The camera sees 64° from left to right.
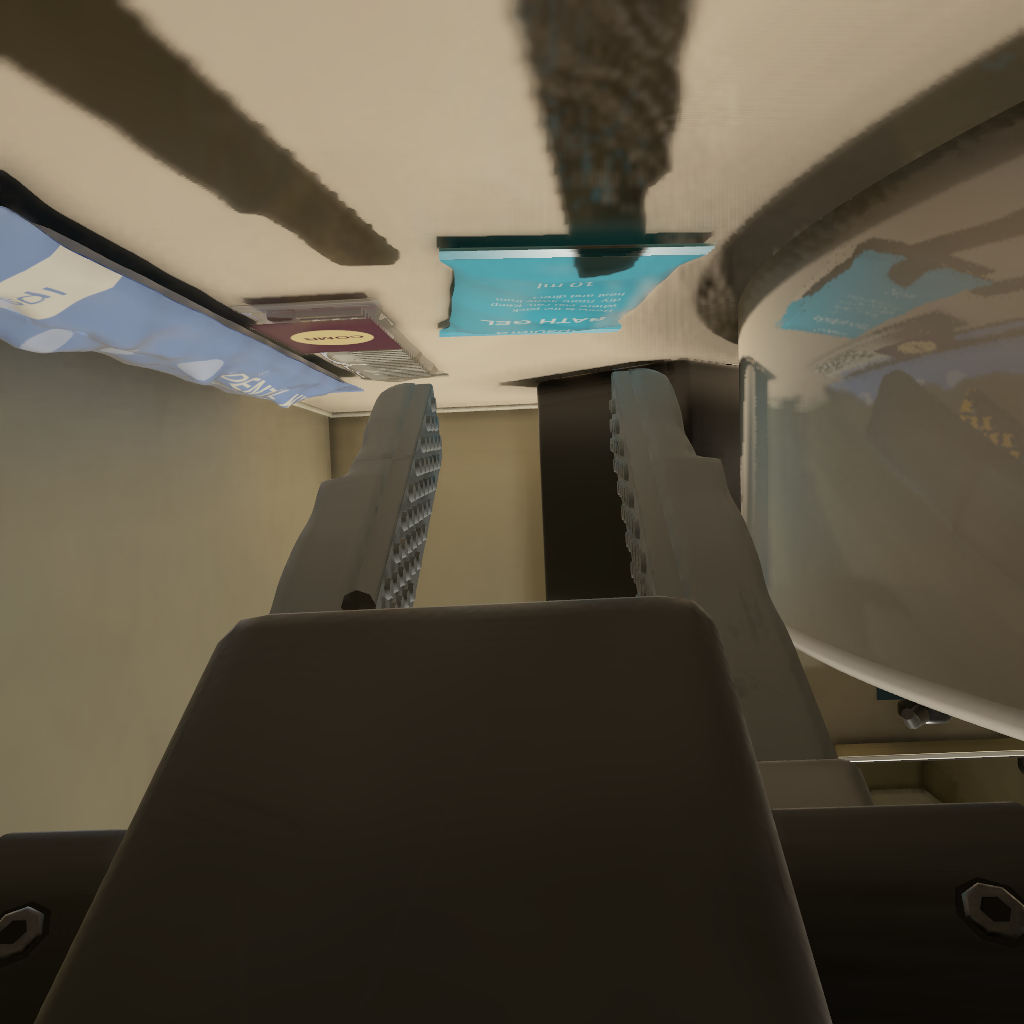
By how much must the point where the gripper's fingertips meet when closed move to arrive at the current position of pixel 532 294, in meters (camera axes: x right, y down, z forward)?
(0.002, -0.027, 0.010)

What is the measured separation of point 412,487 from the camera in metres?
0.13

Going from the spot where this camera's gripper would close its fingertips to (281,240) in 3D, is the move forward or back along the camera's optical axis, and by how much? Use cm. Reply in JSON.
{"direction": "back", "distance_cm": 1.9}

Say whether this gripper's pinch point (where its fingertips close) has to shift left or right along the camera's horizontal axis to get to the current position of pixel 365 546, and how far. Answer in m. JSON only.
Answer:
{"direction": "left", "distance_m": 0.023}

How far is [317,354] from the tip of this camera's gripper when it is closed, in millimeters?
131

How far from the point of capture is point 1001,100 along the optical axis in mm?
103

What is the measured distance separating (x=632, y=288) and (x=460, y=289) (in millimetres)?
37

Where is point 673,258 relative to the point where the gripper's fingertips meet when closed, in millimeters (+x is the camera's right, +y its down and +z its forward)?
(29, -30, -5)

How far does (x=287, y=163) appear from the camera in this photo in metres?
0.11

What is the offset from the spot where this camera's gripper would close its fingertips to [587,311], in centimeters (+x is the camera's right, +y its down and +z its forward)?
(1.6, -2.9, 3.1)

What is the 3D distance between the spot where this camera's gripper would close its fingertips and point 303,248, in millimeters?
53

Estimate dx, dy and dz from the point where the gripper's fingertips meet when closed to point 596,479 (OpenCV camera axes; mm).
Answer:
(34, 6, 186)

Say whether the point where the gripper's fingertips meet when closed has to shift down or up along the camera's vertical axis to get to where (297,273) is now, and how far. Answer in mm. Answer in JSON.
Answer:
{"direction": "up", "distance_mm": 30}

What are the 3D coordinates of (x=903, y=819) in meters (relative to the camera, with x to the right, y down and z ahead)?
(0.029, 0.023, 0.061)

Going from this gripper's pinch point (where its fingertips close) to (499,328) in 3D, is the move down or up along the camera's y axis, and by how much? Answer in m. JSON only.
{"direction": "up", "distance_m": 0.028}

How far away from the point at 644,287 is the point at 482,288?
0.116 feet

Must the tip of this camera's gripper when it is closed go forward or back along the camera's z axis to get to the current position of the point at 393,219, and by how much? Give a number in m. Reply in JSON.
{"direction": "back", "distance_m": 0.028}

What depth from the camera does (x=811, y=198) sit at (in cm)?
13.8

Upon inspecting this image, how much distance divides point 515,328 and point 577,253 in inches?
2.46

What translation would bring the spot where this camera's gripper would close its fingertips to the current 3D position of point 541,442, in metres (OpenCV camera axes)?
(0.011, -0.012, 0.207)
